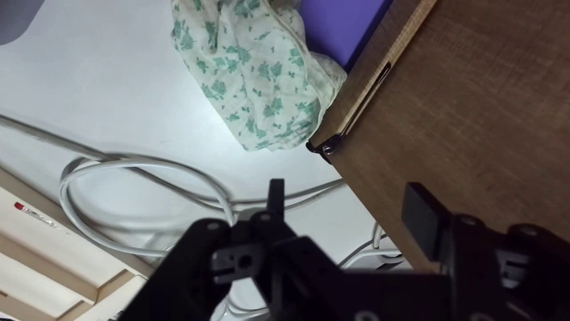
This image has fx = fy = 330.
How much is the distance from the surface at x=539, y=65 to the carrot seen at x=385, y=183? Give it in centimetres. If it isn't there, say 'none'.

none

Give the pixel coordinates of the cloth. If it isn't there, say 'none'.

x=254, y=71

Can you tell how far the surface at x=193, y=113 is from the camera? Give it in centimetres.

36.6

